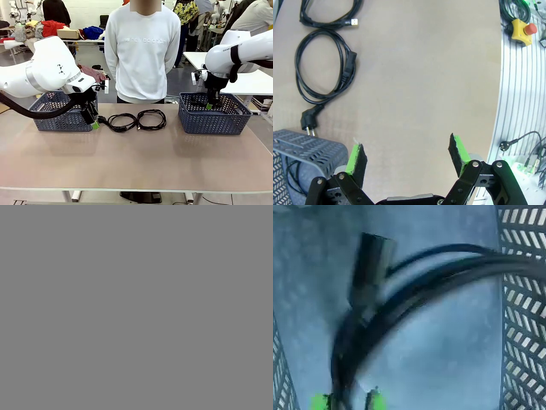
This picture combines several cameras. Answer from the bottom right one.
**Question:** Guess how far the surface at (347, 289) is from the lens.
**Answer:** Looks like 26.7 centimetres.

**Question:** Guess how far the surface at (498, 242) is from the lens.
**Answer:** Looks like 29.1 centimetres.

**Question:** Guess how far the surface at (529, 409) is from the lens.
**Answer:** Looks like 28.9 centimetres.

